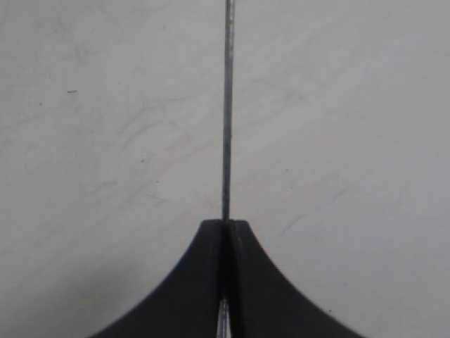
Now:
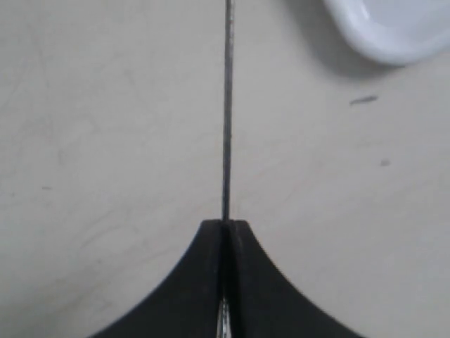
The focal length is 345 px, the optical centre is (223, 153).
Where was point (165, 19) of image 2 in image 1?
out of view
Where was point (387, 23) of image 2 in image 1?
out of view
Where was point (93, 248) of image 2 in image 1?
[133, 151]
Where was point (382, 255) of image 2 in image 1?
out of view
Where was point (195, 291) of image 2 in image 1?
on the gripper
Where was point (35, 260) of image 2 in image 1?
[78, 169]
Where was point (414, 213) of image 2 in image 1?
out of view
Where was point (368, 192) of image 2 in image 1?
[447, 45]
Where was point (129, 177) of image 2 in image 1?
[155, 69]
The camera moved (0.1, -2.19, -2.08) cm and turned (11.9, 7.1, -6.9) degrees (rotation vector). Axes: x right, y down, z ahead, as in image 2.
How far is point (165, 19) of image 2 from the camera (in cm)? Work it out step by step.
In image 1: out of view, so can't triangulate
Depth ≈ 17.5 cm
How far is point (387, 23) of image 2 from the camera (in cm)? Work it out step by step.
In image 1: out of view, so can't triangulate
Depth ≈ 17.3 cm
